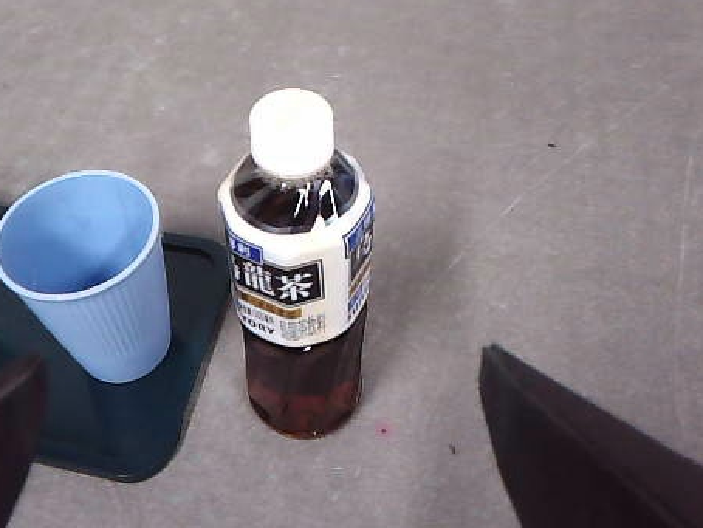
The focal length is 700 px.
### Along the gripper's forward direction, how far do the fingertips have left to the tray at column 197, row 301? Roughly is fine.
Estimated 28 centimetres.

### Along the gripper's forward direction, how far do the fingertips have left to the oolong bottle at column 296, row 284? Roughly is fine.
Estimated 14 centimetres.

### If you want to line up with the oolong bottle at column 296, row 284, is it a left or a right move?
Confirmed: right.

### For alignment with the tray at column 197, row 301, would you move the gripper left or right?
The answer is left.

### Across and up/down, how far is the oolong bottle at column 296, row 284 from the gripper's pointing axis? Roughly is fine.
The gripper should go 1 centimetre to the right and 6 centimetres down.

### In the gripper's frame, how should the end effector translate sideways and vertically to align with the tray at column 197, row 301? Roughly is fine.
The in-plane displacement from the gripper axis to the tray at column 197, row 301 amounts to 4 centimetres left and 14 centimetres down.

